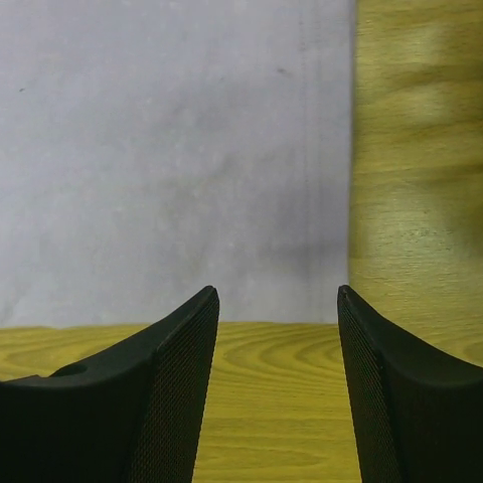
Figure out whether the cloth at column 160, row 151 lies left or right of the hand.
Answer: Left
How far in front of the end effector tip, along its axis, is the cloth at column 160, row 151? Give it in inches. Round it.
Answer: About 3 inches
